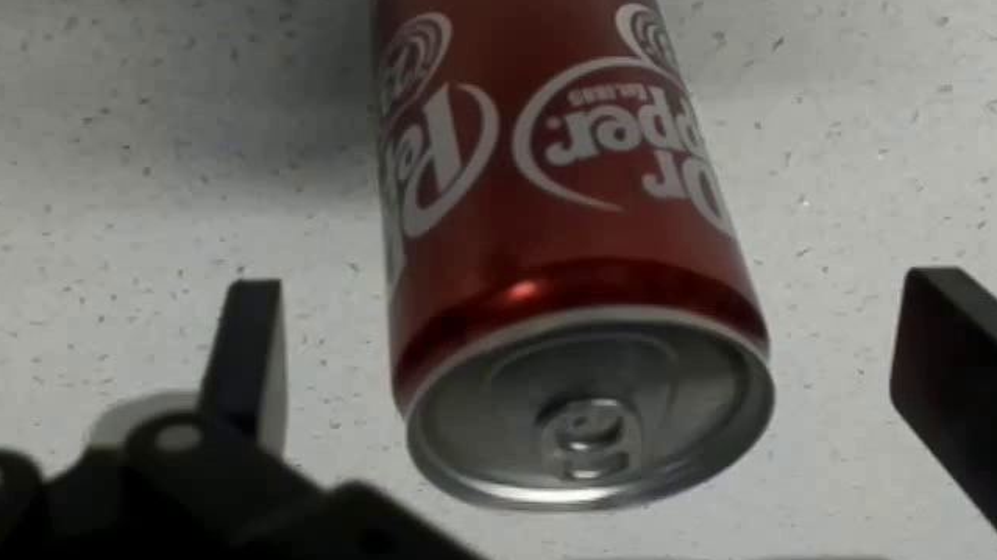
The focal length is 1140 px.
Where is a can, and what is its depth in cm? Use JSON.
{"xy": [578, 334], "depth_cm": 15.5}
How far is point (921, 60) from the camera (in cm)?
25.7
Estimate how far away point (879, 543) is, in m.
0.428
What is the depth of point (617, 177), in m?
0.165
